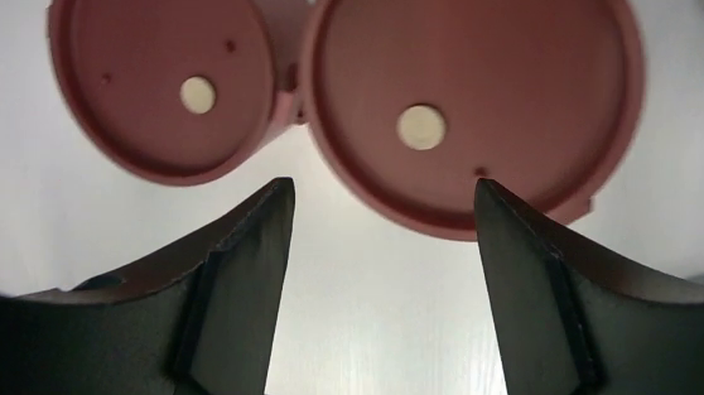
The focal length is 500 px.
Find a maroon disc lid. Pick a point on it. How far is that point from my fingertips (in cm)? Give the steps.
Where the fingertips would meet: pixel (382, 188), depth ≈ 14.9 cm
Maroon disc lid: pixel (475, 46), depth ≈ 21.0 cm
Forward = object depth - fingertip depth = 21.0 - 14.9 = 6.1 cm
Right of the fingertips ≈ 3.8 cm
Down from the fingertips ≈ -5.3 cm
Total distance = sqrt(forward^2 + right^2 + down^2) = sqrt(6.1^2 + 3.8^2 + (-5.3)^2) = 8.9 cm
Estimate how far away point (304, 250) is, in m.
0.376
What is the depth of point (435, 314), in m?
0.366
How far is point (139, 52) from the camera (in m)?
0.286
